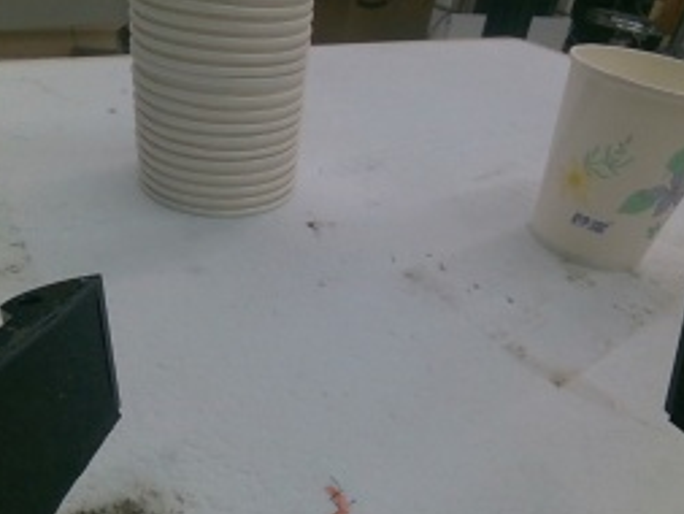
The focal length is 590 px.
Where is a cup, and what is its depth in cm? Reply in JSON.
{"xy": [650, 109], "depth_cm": 22.1}
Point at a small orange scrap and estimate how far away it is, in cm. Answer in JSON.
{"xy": [344, 501], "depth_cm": 14.9}
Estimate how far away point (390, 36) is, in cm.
255.0
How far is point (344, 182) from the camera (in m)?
0.302
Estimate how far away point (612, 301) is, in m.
0.245
